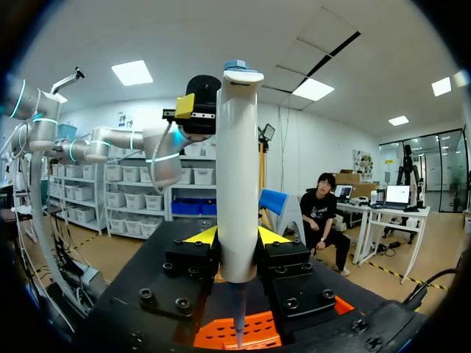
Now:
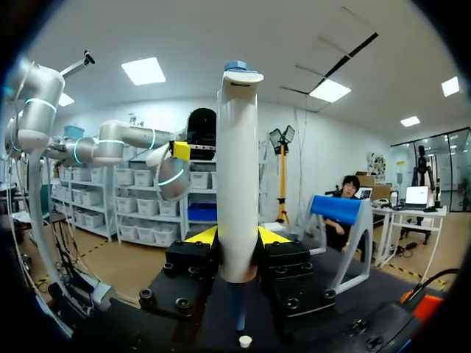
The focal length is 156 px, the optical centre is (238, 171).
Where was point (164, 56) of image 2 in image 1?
[152, 58]
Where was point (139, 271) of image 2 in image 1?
[126, 261]
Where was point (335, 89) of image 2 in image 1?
[319, 88]
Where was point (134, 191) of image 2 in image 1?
[123, 186]
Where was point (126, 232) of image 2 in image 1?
[115, 226]
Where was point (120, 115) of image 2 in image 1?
[110, 114]
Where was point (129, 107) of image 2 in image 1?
[119, 105]
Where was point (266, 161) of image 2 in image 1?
hidden
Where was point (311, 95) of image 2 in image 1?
[294, 93]
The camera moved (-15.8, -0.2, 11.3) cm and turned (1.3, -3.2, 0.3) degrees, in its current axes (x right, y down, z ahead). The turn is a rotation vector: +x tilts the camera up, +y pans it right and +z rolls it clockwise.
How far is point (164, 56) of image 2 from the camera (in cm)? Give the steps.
In image 1: (152, 58)
Lens distortion: too large to triangulate
Estimated depth ≈ 145.6 cm
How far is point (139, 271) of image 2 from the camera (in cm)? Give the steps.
In image 1: (126, 261)
Lens distortion: too large to triangulate
Estimated depth ≈ 123.3 cm
